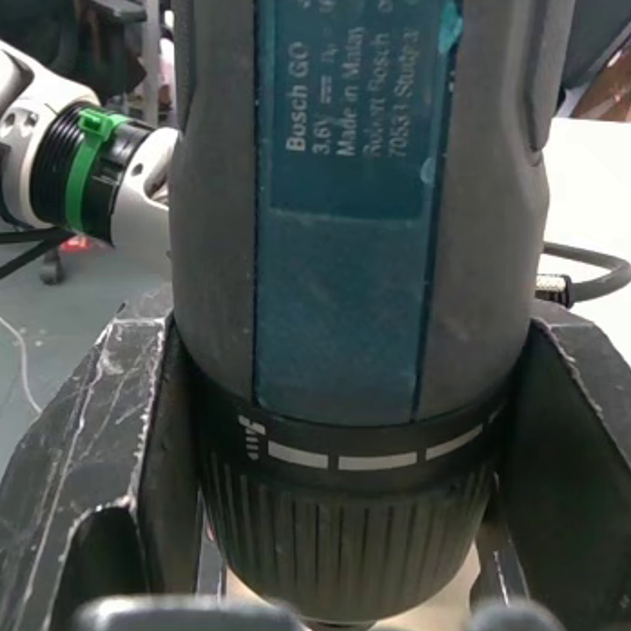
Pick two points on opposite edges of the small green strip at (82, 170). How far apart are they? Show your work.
Actual size ≈ 4.4 cm
Edge pixels: (65, 215), (105, 112)
Size in pixels = √((105 − 65)² + (215 − 112)²) = 110 px
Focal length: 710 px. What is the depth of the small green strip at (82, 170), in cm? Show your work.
Depth = focal length × actual size ÷ size in pixels = 710 × 4.4 ÷ 110 = 28.4 cm
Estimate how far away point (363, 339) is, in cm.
6.4
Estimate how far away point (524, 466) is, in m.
0.08
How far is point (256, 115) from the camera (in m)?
0.06
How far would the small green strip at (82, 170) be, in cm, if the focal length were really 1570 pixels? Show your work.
Depth = focal length × actual size ÷ size in pixels = 1570 × 4.4 ÷ 110 = 62.8 cm
